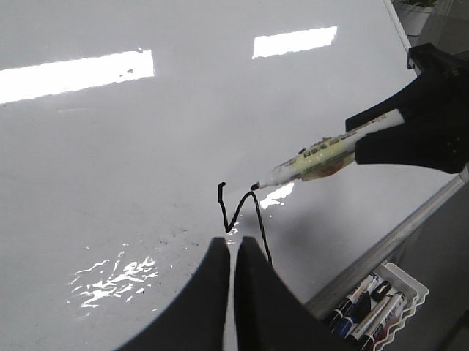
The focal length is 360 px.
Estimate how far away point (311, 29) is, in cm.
45.5
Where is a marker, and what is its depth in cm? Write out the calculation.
Location: (330, 155)
Endpoints: (320, 141), (336, 171)
Apparent size = √((336 − 320)² + (171 − 141)²) = 34 px
Actual size ≈ 2.7 cm
Depth = focal length × actual size / apparent size = 360 × 2.7 / 34 = 28.6 cm
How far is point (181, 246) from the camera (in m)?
0.283
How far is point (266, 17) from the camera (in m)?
0.411
